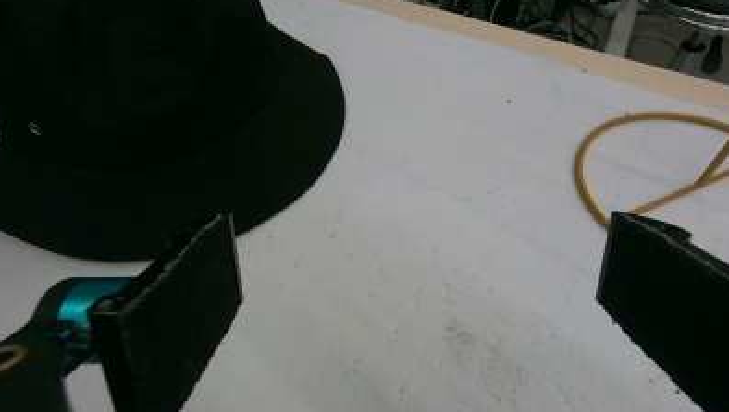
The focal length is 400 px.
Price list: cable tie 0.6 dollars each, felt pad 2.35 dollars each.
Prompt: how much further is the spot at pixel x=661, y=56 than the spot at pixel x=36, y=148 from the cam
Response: 113.6 centimetres

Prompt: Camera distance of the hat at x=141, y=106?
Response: 25.5 centimetres

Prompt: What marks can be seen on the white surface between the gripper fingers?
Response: It has dark smudges, specks and small scuffs.

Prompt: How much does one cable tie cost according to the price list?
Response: 0.6 dollars

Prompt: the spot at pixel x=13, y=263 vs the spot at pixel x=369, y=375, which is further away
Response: the spot at pixel x=13, y=263

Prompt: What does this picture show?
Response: A black brimmed hat and a yellowish-brown looped object lie on a scuffed white tabletop, with two dark gripper fingers in the foreground.

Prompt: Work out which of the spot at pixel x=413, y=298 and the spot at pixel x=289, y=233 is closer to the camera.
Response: the spot at pixel x=413, y=298

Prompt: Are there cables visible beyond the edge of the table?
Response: Yes, there are.

